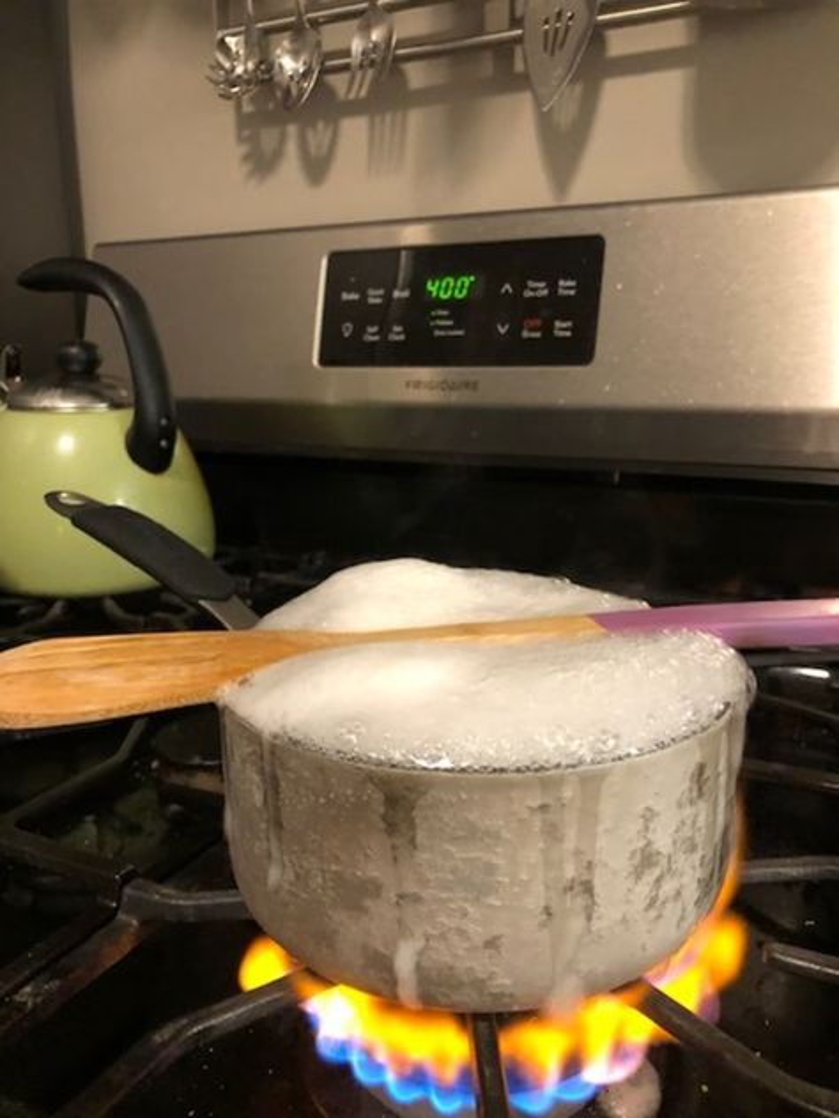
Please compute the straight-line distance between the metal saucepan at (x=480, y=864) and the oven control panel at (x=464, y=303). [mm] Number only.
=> 670
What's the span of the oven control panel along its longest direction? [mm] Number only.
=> 199
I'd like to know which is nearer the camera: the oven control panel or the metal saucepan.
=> metal saucepan
